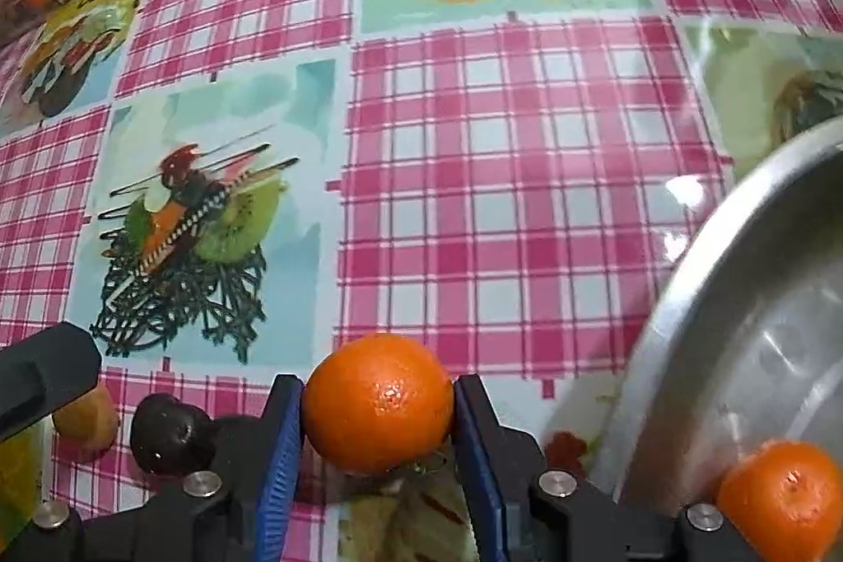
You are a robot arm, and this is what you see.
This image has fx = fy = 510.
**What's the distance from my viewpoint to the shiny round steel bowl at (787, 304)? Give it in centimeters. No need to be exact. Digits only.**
11

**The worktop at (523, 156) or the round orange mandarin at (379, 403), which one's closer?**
round orange mandarin

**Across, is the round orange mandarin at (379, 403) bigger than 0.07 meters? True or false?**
False.

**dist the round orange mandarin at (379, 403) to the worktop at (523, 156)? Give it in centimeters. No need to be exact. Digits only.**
9

